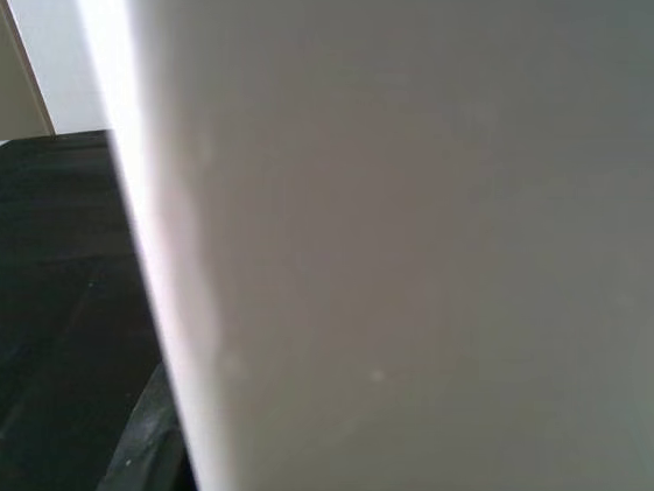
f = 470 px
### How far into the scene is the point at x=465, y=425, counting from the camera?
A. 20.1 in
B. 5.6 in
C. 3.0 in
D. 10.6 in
C

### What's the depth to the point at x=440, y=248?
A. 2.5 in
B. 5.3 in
A

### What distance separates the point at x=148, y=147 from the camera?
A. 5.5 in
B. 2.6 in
B

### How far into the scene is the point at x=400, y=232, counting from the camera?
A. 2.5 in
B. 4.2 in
A

